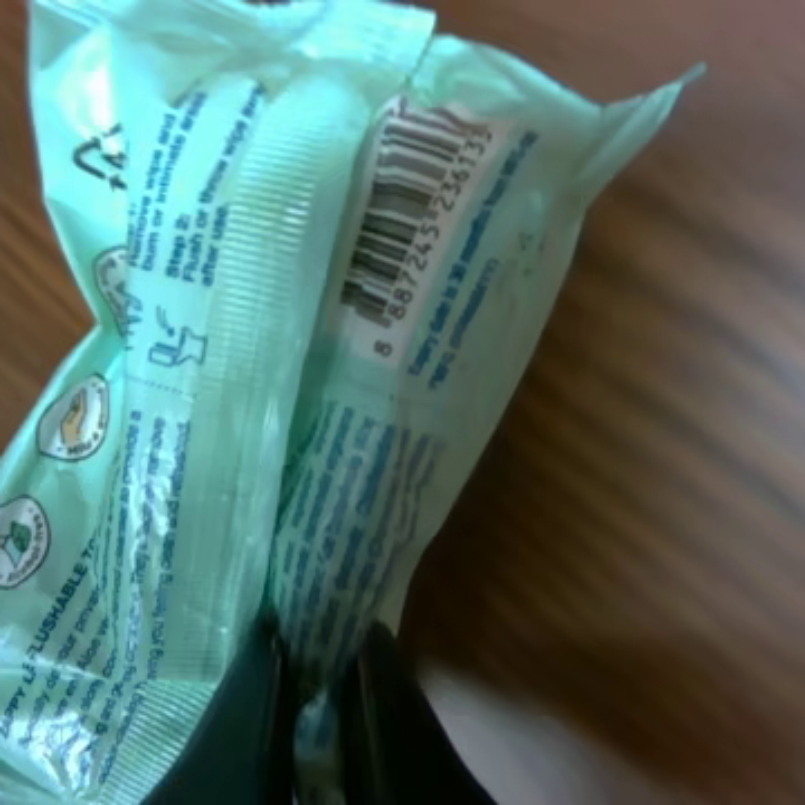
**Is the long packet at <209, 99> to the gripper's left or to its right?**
left

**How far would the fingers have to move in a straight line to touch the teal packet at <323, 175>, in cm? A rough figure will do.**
6 cm

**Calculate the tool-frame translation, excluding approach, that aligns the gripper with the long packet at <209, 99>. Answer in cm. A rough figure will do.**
1 cm left; 7 cm up

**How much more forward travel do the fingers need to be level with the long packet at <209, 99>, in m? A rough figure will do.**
0.02 m

